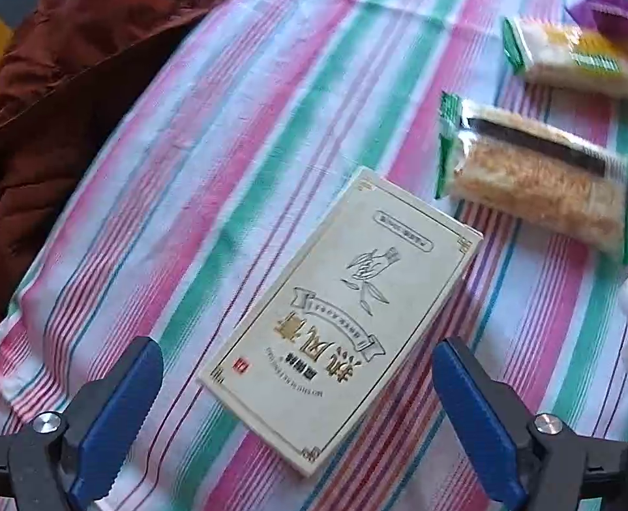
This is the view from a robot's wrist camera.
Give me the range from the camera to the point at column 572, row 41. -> Roughly 17.5 cm.
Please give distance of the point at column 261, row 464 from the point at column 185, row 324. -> The distance is about 7.7 cm.
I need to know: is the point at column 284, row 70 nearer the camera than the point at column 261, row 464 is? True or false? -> false
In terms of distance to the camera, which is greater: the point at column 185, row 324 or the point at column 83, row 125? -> It's the point at column 83, row 125.
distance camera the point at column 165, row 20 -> Estimated at 30.2 cm.
